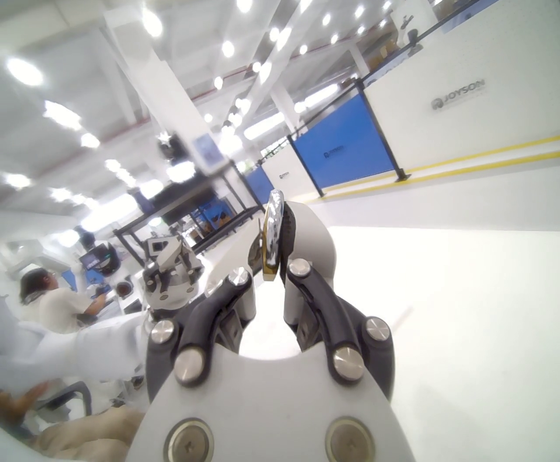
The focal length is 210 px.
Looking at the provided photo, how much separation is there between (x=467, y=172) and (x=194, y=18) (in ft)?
13.85

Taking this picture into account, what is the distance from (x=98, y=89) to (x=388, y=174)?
470.8 cm

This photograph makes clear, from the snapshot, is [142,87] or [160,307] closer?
[160,307]

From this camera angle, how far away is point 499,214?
1.13 metres

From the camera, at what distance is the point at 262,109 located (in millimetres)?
6079

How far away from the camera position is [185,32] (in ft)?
10.57

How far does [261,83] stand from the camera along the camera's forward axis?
5.20 m

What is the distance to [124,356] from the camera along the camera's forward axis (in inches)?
13.92

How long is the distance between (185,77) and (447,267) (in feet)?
17.14

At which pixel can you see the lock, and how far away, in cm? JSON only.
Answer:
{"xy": [272, 237], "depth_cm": 11.8}

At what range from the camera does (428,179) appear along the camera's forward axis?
1.93 meters

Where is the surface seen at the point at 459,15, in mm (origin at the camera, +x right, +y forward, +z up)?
(1275, 1249, 1428)

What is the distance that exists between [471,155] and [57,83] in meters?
5.20

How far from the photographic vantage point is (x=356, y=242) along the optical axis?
632 mm

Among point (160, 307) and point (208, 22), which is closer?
point (160, 307)

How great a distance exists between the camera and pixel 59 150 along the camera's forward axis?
3.93 m

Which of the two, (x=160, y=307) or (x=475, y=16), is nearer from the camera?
(x=160, y=307)

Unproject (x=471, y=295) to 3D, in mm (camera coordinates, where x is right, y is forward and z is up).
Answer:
(305, 306, -113)
